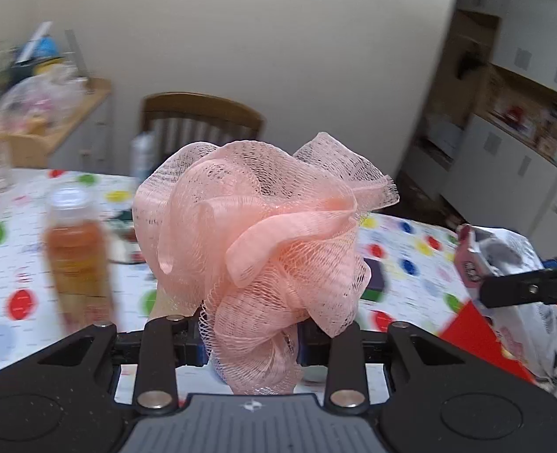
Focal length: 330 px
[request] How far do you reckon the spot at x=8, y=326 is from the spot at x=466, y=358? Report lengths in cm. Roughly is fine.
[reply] 41 cm.
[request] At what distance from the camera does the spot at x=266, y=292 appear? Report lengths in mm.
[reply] 90 mm.
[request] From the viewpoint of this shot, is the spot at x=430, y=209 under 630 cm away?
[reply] Yes.
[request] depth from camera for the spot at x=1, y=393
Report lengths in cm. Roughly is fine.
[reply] 4 cm.
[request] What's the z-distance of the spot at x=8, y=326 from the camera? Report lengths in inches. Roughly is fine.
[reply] 10 in.
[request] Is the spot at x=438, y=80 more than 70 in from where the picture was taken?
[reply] Yes.
